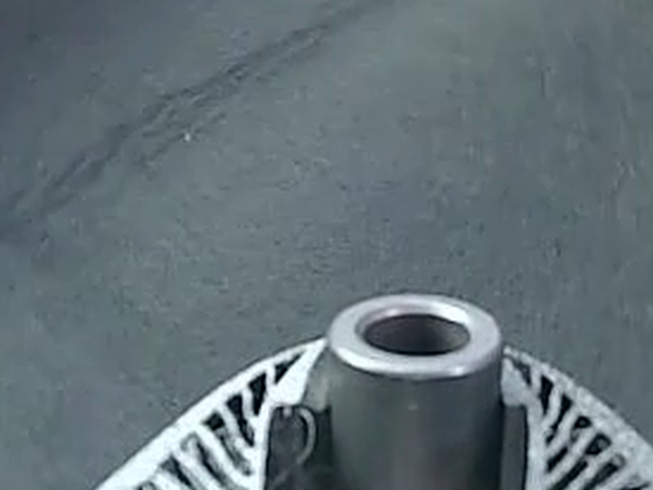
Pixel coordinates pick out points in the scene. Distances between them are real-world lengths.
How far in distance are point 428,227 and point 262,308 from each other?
61mm

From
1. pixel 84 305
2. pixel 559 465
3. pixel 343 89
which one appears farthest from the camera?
pixel 343 89

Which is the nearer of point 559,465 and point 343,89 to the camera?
point 559,465

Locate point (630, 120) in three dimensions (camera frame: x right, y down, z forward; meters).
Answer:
(0.110, -0.045, 0.377)

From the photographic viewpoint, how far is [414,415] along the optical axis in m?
0.116

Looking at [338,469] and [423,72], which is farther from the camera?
[423,72]

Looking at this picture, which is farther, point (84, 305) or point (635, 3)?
point (635, 3)

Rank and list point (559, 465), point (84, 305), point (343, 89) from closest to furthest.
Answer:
1. point (559, 465)
2. point (84, 305)
3. point (343, 89)

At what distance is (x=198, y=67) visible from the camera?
391mm

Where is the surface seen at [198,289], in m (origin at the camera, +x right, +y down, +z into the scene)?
(-0.038, 0.013, 0.333)

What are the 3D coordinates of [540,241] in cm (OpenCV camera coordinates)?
(6.9, -0.1, 34.4)

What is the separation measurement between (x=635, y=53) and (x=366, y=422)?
1.037 feet

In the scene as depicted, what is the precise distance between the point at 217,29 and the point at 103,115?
0.056 metres

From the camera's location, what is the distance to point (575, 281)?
1.095ft

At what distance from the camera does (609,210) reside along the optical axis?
13.85 inches

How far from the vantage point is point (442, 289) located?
1.089ft

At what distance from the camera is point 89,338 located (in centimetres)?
32.3

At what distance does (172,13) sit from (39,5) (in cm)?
4.7

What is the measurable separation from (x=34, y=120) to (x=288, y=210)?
0.093m

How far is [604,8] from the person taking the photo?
1.357 feet

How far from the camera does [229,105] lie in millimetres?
379

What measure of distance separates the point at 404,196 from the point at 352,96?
0.049 m

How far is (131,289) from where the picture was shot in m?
0.333
